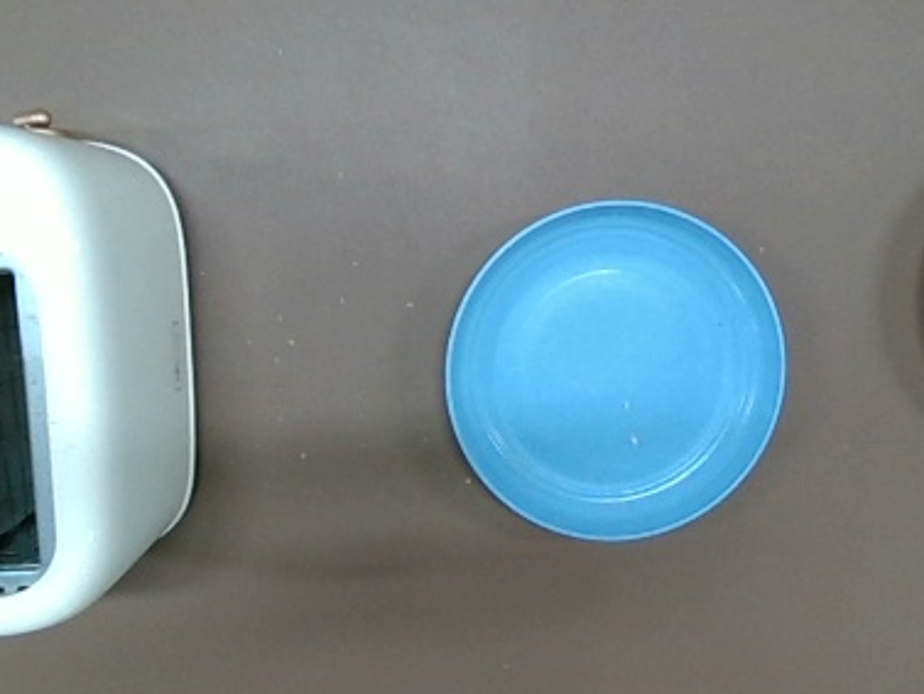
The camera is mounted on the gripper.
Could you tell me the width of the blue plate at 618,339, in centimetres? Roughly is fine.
Around 20 centimetres.
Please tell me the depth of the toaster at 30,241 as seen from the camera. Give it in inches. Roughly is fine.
Around 15 inches.
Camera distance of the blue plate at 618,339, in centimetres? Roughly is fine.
Around 56 centimetres.
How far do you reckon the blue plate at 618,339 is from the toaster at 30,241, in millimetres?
Around 323 millimetres.
